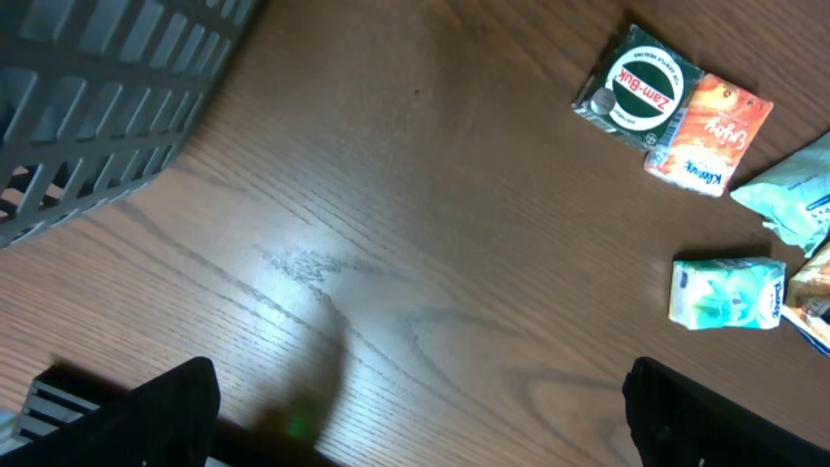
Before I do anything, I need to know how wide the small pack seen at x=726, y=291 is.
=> 0.052 meters
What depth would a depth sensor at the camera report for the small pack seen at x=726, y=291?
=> 0.319 meters
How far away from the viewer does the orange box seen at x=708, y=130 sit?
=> 0.290 meters
